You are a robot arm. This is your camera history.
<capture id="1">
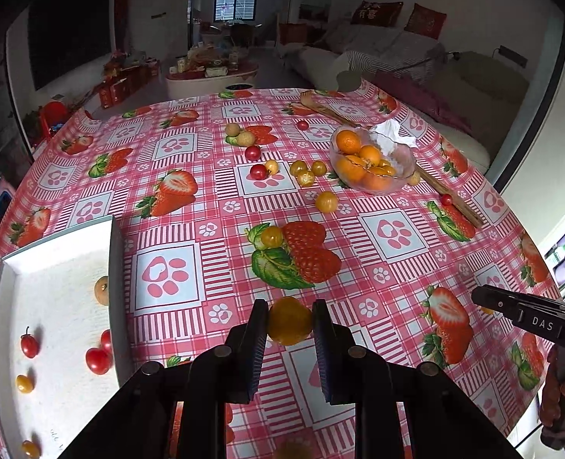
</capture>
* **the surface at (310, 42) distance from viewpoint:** 2.630 m.
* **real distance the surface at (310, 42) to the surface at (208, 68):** 2.166 m.
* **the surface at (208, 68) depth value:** 1.381 m.
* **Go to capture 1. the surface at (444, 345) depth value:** 0.171 m.
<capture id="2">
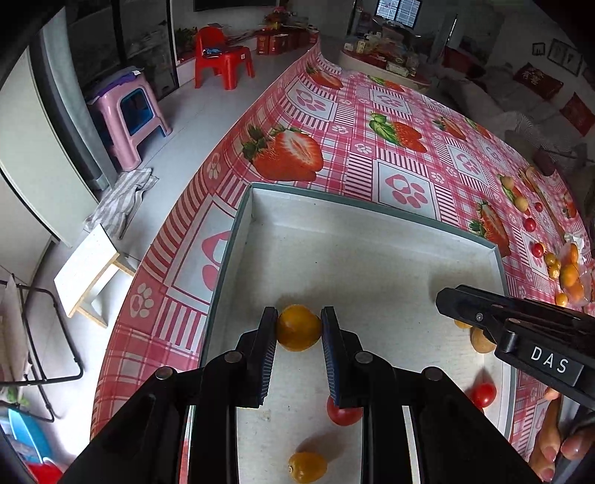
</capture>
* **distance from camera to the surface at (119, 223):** 0.752 m.
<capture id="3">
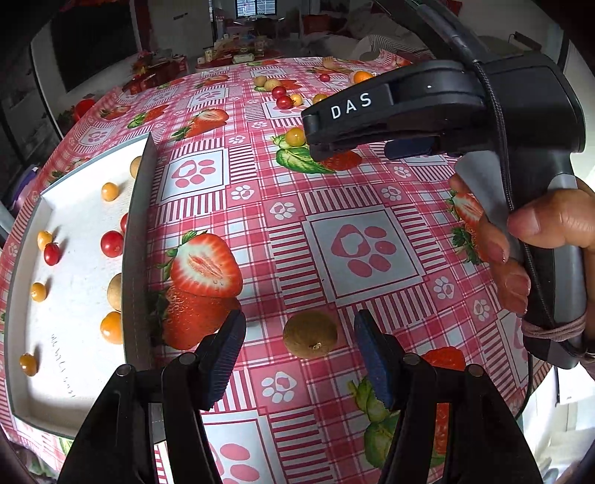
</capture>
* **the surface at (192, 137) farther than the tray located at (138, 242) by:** 0.098 m.
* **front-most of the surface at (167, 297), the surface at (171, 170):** The surface at (167, 297).
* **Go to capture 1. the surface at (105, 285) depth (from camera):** 0.159 m.
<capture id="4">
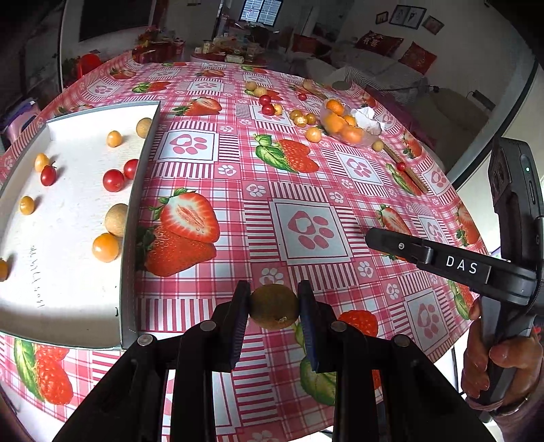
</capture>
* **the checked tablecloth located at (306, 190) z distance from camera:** 0.234 m.
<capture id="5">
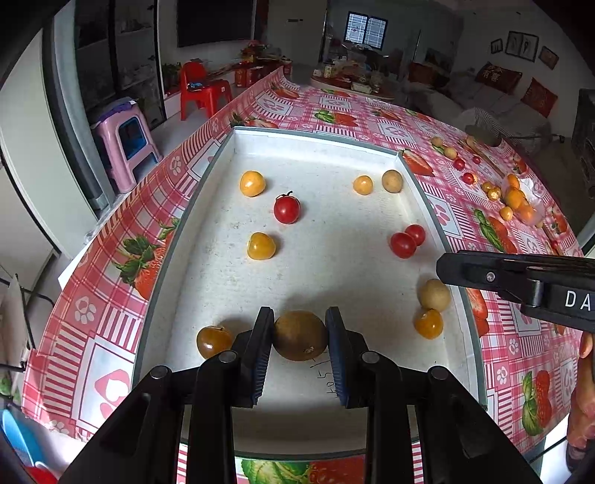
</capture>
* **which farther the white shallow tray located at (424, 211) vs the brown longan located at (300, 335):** The white shallow tray.
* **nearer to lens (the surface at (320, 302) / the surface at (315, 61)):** The surface at (320, 302).
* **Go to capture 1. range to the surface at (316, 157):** 0.347 m.
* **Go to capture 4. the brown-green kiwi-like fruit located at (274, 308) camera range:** 0.101 m.
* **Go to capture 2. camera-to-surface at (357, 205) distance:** 0.138 m.
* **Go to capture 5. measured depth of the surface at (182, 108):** 1.519 m.
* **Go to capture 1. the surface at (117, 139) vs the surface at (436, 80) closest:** The surface at (117, 139).
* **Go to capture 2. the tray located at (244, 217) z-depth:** 0.130 m.
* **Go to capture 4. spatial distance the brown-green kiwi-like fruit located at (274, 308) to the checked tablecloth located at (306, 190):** 0.162 m.
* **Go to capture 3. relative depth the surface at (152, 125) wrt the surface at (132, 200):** 0.139 m.
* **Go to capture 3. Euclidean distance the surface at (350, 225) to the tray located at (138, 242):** 0.160 m.
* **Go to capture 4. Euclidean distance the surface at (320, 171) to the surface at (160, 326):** 0.248 m.
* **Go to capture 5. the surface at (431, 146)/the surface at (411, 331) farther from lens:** The surface at (431, 146).
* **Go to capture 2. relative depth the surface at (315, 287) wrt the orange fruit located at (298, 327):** 0.036 m.
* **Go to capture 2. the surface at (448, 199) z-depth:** 0.213 m.
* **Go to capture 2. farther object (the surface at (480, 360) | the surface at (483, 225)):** The surface at (483, 225).
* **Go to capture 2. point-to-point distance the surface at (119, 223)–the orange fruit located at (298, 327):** 1.017 m.
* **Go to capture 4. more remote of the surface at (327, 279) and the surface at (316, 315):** The surface at (327, 279).
